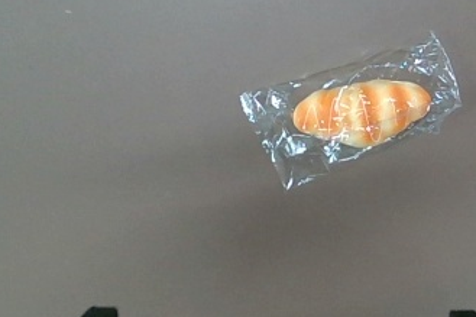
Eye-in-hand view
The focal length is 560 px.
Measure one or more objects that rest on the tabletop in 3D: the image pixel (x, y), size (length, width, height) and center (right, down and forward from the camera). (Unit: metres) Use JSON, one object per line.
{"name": "plastic wrapped bread roll", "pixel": [368, 113], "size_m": [0.126, 0.061, 0.026], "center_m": [0.120, -0.044, 0.539]}

